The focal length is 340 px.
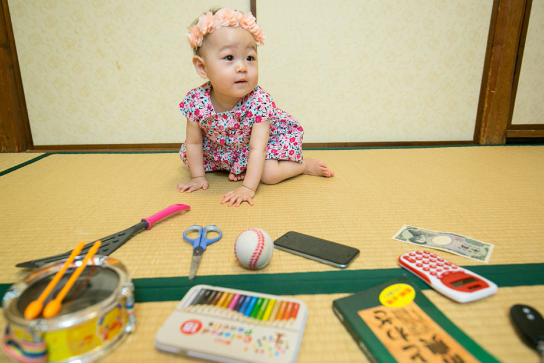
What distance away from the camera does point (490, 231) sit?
0.86m

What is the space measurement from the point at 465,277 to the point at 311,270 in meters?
0.29

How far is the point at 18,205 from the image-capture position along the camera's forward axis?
1.02m

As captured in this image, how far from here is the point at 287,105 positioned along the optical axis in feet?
5.90

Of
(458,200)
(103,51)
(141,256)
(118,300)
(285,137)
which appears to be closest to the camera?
(118,300)

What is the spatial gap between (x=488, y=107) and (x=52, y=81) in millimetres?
2307

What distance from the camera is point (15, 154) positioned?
5.54 ft

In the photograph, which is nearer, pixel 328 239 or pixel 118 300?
pixel 118 300

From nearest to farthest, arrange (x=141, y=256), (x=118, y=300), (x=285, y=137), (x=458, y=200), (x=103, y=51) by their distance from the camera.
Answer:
(x=118, y=300)
(x=141, y=256)
(x=458, y=200)
(x=285, y=137)
(x=103, y=51)

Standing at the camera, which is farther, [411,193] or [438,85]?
[438,85]

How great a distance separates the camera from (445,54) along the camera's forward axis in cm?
179

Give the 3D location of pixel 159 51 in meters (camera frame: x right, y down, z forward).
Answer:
(-0.56, -0.65, 1.69)

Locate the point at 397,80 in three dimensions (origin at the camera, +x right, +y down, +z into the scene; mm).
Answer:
(679, -546, 1819)

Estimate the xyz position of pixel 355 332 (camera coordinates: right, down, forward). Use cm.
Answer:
(13, 23, 52)

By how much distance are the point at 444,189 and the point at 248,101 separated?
28.6 inches

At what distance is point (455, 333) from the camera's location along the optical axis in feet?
1.65

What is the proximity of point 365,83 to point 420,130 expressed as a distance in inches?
16.7

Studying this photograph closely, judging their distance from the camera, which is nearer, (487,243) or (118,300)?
(118,300)

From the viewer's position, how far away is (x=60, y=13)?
64.1 inches

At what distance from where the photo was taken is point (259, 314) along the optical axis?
53 centimetres

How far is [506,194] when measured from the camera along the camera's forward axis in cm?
111

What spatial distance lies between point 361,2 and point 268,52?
1.74ft

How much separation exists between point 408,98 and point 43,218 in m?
1.74
